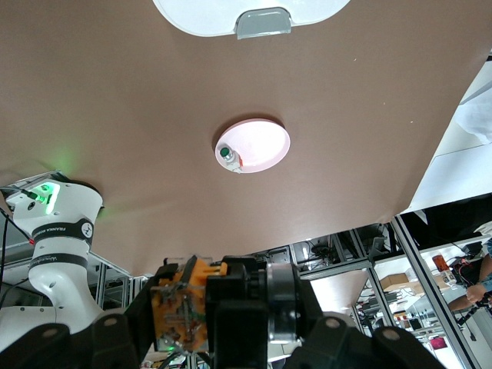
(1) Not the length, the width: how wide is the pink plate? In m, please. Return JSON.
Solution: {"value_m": 0.181}
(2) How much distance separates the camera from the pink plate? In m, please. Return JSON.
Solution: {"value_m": 0.719}
